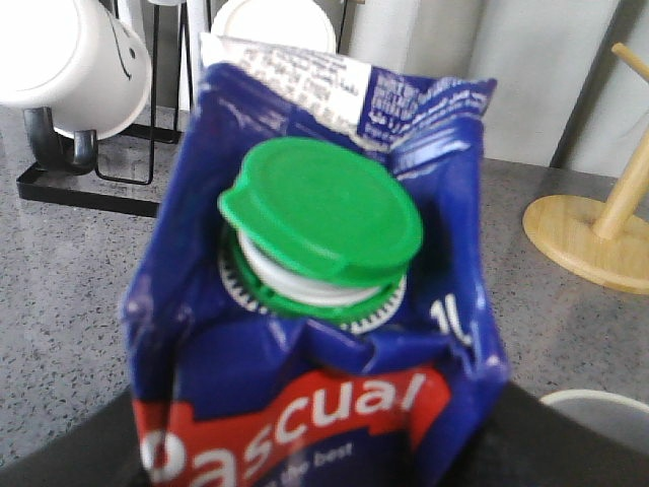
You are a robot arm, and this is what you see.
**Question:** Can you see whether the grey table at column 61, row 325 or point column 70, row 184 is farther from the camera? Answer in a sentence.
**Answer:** Comparing the grey table at column 61, row 325 with point column 70, row 184, the object at greater depth is point column 70, row 184.

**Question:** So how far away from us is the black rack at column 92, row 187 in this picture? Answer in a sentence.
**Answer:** The distance between the lens and the black rack at column 92, row 187 is 0.413 metres.

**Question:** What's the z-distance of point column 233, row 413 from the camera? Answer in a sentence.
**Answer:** Measured from the camera, point column 233, row 413 is 0.061 metres away.

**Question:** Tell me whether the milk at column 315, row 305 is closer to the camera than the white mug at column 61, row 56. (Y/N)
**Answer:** Y

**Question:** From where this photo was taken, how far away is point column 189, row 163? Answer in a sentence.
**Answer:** Point column 189, row 163 lies at roughly 0.069 metres from the camera.

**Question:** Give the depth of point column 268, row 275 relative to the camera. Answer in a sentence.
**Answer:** The depth of point column 268, row 275 is 0.066 metres.

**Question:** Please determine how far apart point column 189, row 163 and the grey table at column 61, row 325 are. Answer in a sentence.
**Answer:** Point column 189, row 163 and the grey table at column 61, row 325 are 0.277 metres apart.

